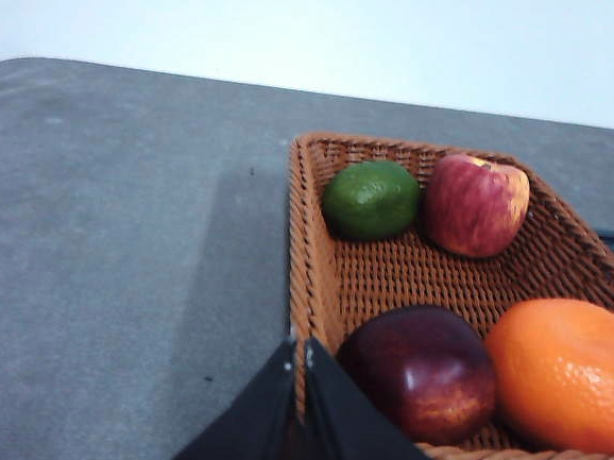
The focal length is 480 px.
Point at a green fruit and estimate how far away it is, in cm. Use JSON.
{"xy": [370, 200], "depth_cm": 33.3}
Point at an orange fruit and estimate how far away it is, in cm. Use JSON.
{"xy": [559, 350], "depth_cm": 21.0}
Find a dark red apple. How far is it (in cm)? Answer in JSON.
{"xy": [416, 360], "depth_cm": 19.4}
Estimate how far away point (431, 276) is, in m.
0.344
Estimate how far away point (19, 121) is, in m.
0.502
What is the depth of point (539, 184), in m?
0.367
